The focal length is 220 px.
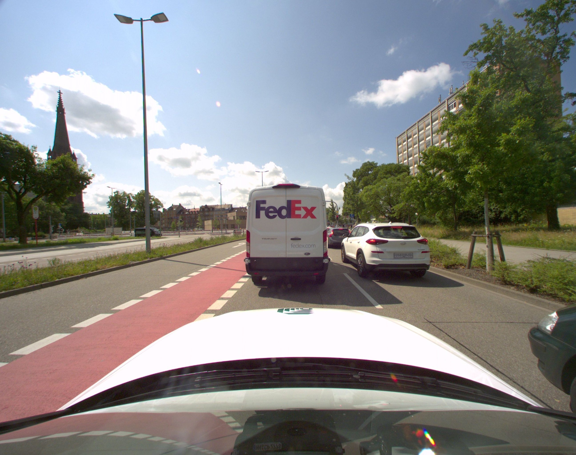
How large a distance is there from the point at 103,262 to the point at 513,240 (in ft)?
64.6

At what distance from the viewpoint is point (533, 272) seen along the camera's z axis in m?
4.59

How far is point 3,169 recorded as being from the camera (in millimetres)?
20237

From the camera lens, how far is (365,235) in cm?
663

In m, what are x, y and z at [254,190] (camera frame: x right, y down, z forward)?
(-0.91, -0.86, 5.24)

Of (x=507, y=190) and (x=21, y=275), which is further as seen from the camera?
(x=507, y=190)

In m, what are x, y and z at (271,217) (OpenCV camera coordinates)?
(-0.48, -0.19, 5.08)

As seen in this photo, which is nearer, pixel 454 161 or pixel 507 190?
pixel 454 161

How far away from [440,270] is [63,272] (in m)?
11.8

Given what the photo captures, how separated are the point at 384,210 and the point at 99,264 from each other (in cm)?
3075

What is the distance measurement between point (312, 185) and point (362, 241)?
259cm

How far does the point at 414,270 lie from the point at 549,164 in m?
14.1

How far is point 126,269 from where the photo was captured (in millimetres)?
8044

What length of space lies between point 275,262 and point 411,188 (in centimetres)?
1677

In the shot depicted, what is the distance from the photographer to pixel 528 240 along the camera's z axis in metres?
11.1

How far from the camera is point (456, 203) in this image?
17.0 meters

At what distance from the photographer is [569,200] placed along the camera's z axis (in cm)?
1275

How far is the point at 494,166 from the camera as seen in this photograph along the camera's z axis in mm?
5698

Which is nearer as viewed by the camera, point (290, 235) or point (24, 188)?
point (290, 235)

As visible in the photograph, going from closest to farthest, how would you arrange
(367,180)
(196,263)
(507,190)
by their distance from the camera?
1. (196,263)
2. (507,190)
3. (367,180)

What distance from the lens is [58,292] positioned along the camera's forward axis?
520 cm

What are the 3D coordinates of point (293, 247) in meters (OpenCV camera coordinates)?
(0.04, 0.48, 5.02)

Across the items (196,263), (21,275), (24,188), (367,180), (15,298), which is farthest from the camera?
(367,180)
